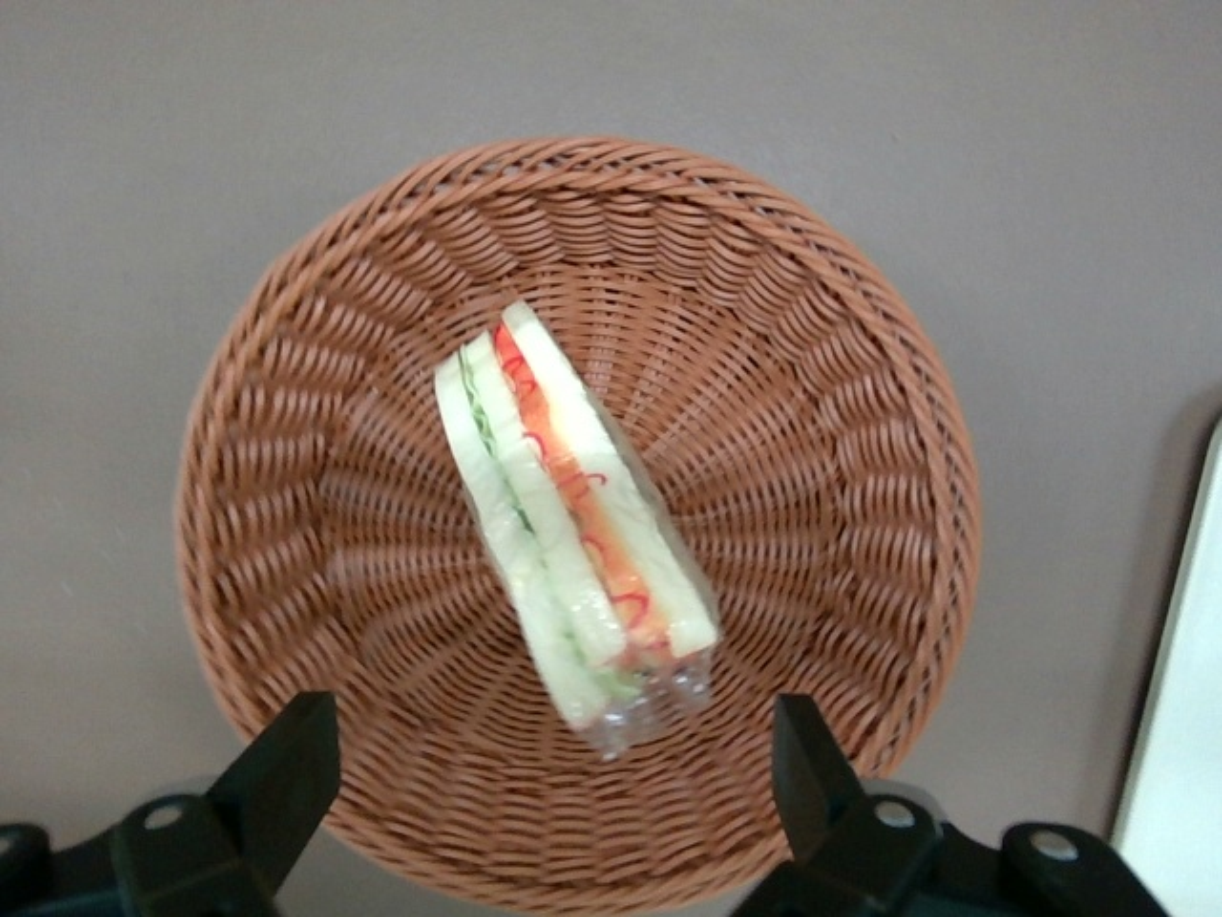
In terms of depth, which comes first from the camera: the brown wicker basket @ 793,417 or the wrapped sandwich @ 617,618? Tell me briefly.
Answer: That would be the wrapped sandwich.
